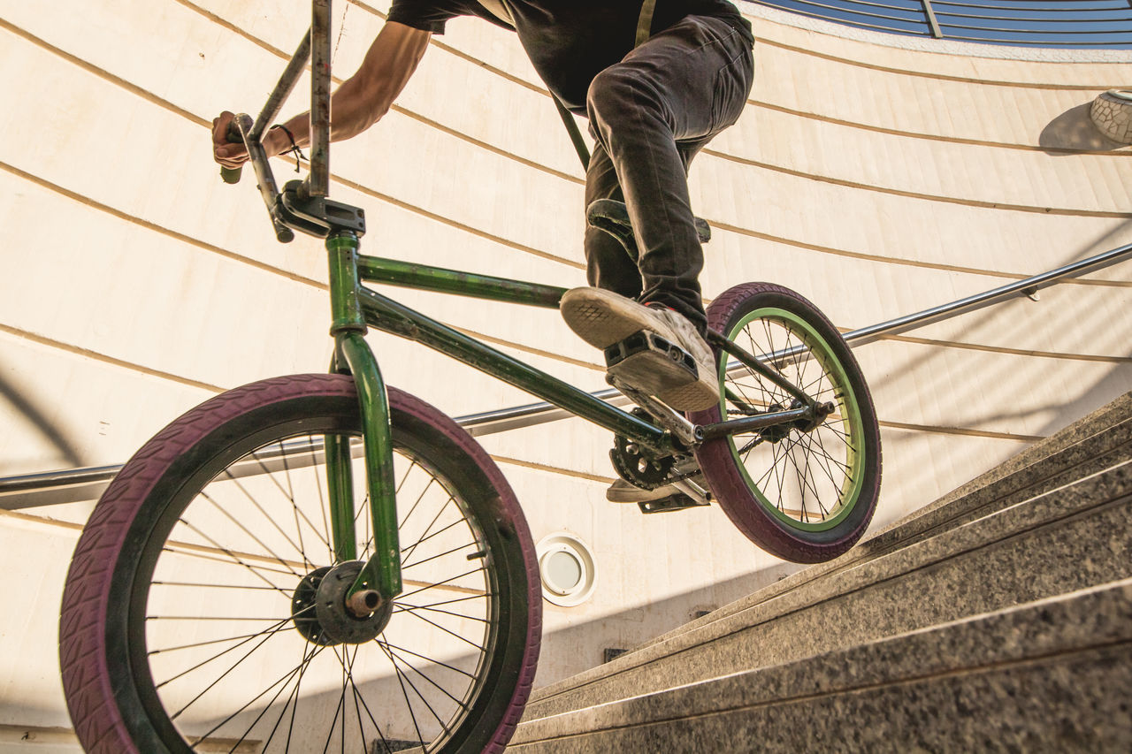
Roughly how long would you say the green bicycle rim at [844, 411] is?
approx. 17.3 inches

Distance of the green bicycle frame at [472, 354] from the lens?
approx. 40.6 inches

